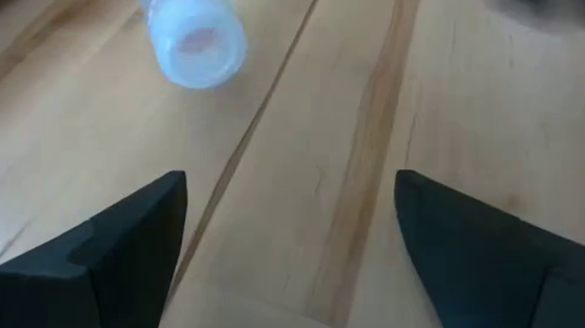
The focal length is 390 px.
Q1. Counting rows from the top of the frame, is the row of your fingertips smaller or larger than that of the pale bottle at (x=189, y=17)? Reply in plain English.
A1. The row number is larger for the fingertips.

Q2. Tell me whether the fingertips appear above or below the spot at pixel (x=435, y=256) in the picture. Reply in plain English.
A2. In the picture, the fingertips are above the spot at pixel (x=435, y=256).

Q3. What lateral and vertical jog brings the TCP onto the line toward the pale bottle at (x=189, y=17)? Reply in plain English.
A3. To face the pale bottle at (x=189, y=17) head-on, the hand should translate 3.2 centimeters to the left and 4.3 centimeters up.

